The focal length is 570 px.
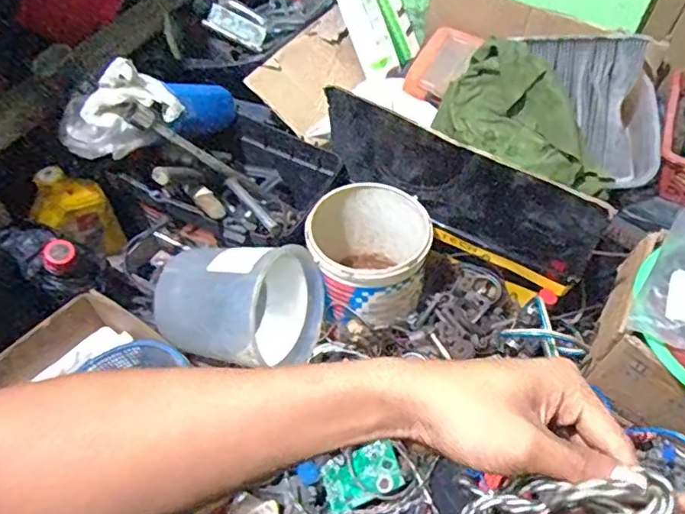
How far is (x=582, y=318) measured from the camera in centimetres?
93.9

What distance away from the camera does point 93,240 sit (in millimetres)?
924

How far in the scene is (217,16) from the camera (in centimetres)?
97.1

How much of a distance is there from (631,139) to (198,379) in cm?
73.9

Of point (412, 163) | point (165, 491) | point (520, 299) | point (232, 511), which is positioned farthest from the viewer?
point (520, 299)

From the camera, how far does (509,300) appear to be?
2.971 feet

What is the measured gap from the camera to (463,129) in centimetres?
82.2

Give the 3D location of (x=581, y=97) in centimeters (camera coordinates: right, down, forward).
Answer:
(34.5, -23.0, 80.1)

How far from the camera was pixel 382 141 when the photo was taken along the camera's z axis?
80.9cm

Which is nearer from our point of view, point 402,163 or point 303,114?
point 402,163

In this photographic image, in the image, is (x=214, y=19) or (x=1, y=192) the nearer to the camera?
(x=1, y=192)

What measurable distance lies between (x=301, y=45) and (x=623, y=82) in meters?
0.514

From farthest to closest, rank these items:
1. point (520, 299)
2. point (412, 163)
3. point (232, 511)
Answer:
point (520, 299) > point (412, 163) > point (232, 511)

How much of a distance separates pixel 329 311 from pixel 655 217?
50.1cm

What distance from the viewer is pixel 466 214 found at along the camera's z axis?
811mm

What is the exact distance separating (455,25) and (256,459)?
933mm

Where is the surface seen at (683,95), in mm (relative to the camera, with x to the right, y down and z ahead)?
(529, -251, 854)

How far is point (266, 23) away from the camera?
101.6cm

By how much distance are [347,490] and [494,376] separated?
0.499 metres

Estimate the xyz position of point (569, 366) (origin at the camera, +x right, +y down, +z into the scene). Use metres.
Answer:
(0.125, 0.060, 0.308)

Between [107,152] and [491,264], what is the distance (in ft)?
1.931

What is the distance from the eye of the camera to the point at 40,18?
827 mm
